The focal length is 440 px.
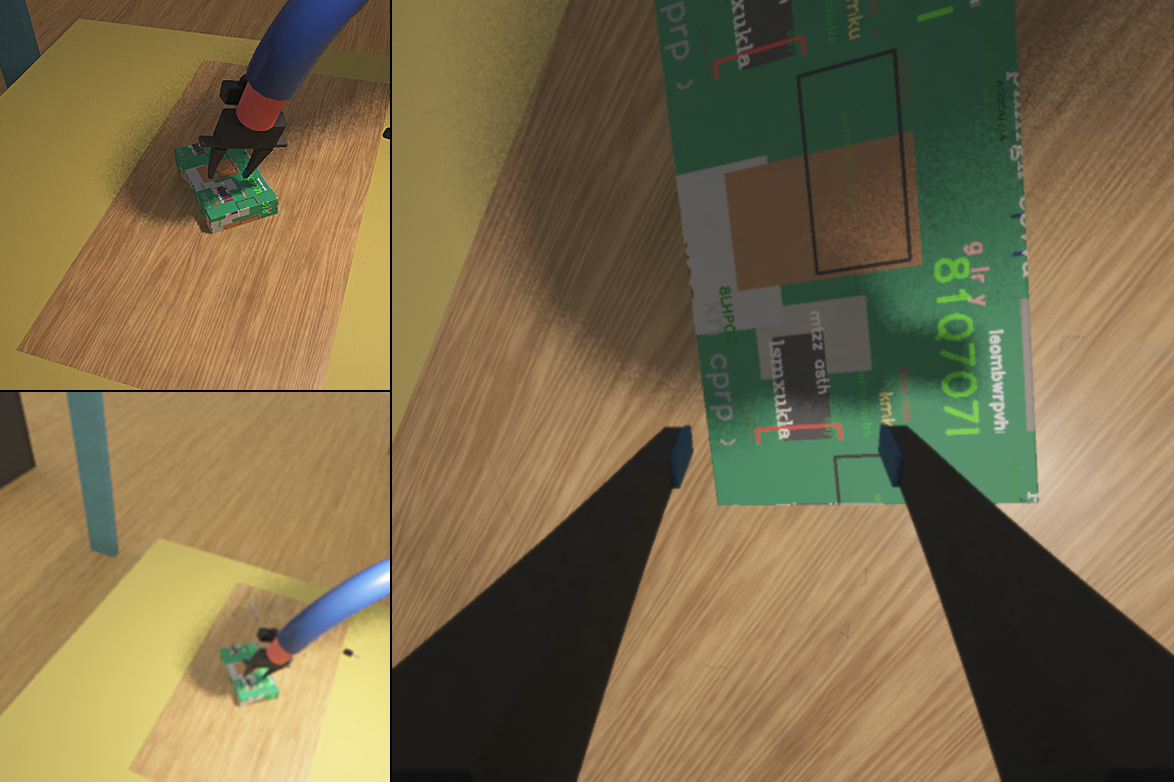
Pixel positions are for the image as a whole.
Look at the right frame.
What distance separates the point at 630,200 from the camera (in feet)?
0.599

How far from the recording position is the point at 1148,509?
0.488ft

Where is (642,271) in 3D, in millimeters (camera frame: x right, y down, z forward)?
(-59, -50, 185)

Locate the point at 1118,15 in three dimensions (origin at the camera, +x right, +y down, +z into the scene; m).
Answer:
(0.102, -0.113, 0.134)

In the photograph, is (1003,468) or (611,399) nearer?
(1003,468)

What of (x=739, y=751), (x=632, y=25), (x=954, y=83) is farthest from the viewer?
(x=739, y=751)

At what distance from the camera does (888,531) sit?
0.566 feet

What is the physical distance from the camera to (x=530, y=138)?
191 millimetres

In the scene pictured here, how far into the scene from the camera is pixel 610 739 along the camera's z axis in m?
0.223

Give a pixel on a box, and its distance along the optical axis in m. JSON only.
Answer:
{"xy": [853, 240], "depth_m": 0.133}

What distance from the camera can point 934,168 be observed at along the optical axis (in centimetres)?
12.5

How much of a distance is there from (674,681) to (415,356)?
20.6 centimetres

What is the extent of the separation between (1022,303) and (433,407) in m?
0.266

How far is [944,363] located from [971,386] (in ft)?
0.034

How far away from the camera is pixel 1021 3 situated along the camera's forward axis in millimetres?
140

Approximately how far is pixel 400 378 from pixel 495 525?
0.091 m

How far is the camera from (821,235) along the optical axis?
13.5cm

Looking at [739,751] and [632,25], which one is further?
[739,751]
